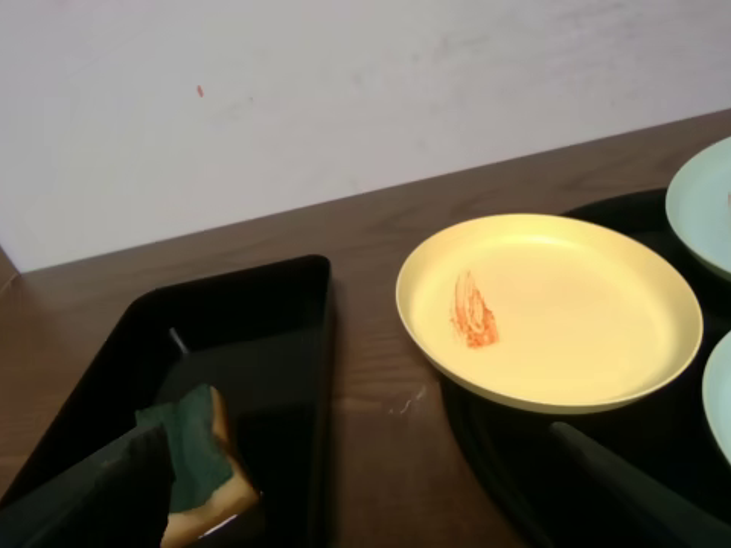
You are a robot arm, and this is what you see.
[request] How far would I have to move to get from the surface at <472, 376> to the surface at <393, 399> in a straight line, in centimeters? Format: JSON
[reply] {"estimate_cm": 5.8}
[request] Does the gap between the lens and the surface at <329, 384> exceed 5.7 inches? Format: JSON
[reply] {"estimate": true}
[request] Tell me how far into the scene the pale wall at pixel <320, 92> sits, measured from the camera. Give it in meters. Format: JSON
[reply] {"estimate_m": 0.560}
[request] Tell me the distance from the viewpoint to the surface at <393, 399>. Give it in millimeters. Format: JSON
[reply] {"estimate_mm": 329}
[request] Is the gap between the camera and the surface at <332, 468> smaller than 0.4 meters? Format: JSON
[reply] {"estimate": true}
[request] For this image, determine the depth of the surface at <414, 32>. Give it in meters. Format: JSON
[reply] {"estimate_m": 0.527}
